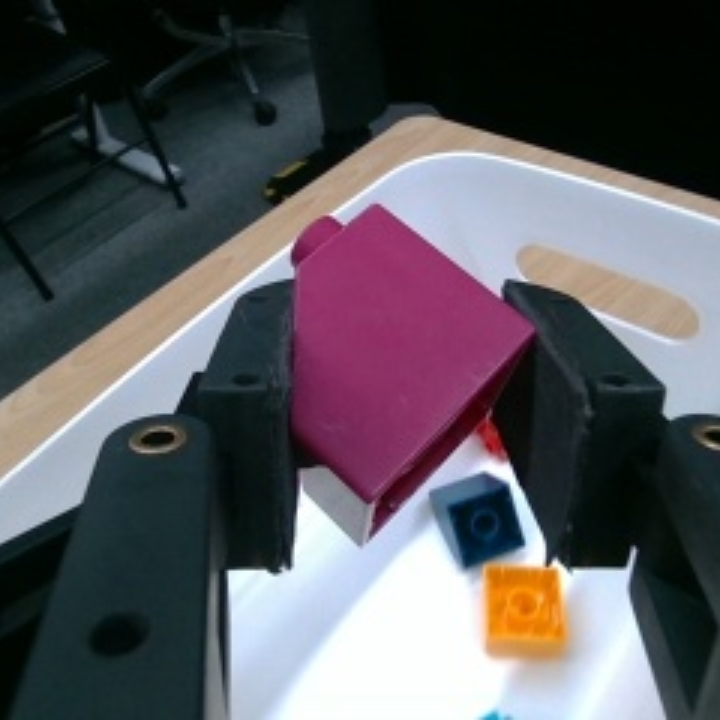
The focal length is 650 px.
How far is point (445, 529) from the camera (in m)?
0.303
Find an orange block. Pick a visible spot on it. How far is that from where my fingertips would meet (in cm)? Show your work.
Where the fingertips would meet: at (390, 332), depth ≈ 10.8 cm
Orange block: at (523, 607), depth ≈ 27.4 cm
Forward = object depth - fingertip depth = 27.4 - 10.8 = 16.6 cm
Right of the fingertips ≈ 6.3 cm
Down from the fingertips ≈ 10.9 cm
Distance = sqrt(forward^2 + right^2 + down^2) = sqrt(16.6^2 + 6.3^2 + 10.9^2) = 20.8 cm
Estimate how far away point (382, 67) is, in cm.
149.0
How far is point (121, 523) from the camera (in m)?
0.061
